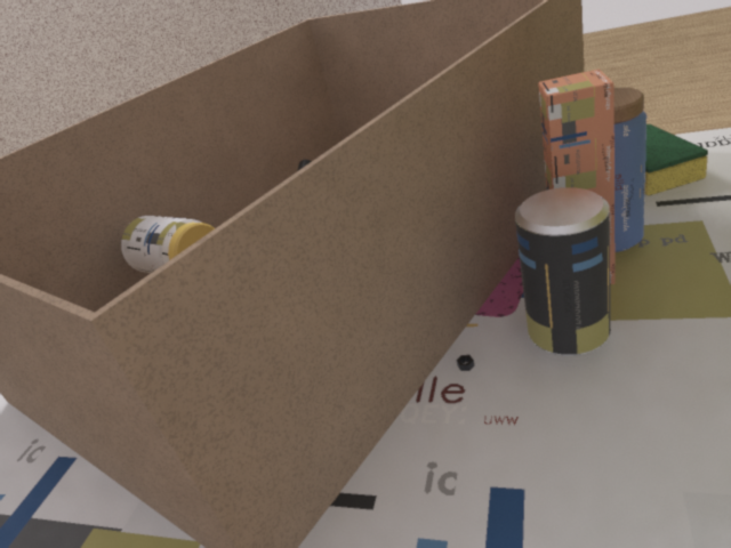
Say the depth of the can at pixel 565,270.
a) 0.213 meters
b) 0.407 meters

b

Say the depth of the spot at 444,344.
a) 0.489 meters
b) 2.125 meters
c) 1.020 meters

a

Say the depth of the spot at 332,110.
a) 0.458 meters
b) 0.904 meters

b

Say the depth of the spot at 587,218.
a) 1.182 meters
b) 0.681 meters
c) 0.226 meters
d) 0.392 meters

d

Say the depth of the spot at 200,254.
a) 0.165 meters
b) 0.275 meters
c) 0.459 meters

b

Say the depth of the spot at 310,137.
a) 0.587 meters
b) 1.300 meters
c) 1.936 meters
d) 0.874 meters

d

Tell me whether the spot at 635,188 is closer to the camera than the spot at 586,344.
a) Yes
b) No

b

How far is the spot at 200,254 located from the spot at 332,110?
a) 0.149 meters
b) 0.678 meters
c) 0.318 meters
d) 0.070 meters

b

